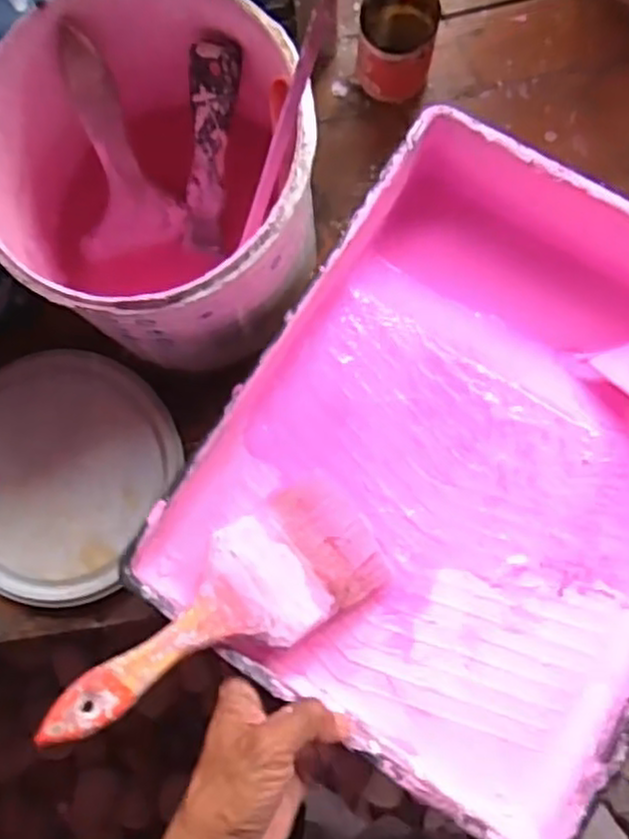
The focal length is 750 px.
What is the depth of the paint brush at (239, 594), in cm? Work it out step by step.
Edges: (34, 738), (367, 525)
Real span across the line of sight ≈ 21.2 cm
Span in the image = √((367 - 34)² + (738 - 525)²) = 395 px
Distance = focal length · real span / span in the image = 750 · 21.2 / 395 = 40.3 cm
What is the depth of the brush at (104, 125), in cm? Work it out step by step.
Edges: (67, 17), (98, 261)
Real span across the line of sight ≈ 14.6 cm
Span in the image = √((98 - 67)² + (261 - 17)²) = 246 px
Distance = focal length · real span / span in the image = 750 · 14.6 / 246 = 44.5 cm
